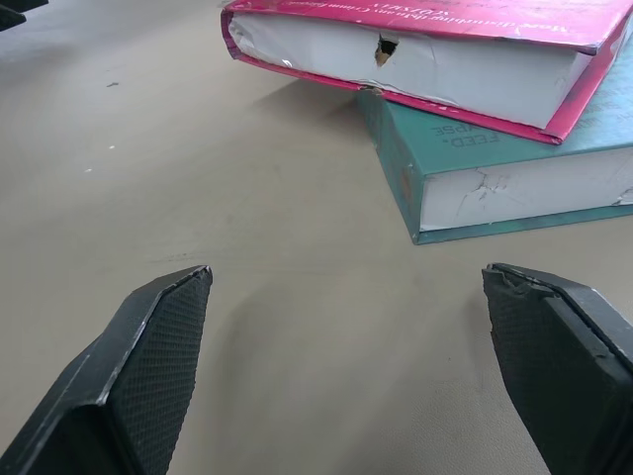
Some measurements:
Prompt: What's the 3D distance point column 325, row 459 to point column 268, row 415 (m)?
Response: 0.017 m

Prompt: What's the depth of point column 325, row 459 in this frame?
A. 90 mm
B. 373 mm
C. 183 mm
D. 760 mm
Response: A

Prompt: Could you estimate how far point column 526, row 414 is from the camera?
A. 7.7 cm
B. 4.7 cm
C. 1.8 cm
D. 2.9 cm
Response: A

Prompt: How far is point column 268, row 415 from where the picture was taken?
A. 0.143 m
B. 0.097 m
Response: B

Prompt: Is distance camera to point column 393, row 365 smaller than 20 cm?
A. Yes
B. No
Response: A

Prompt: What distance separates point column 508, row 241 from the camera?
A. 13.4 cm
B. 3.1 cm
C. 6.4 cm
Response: A

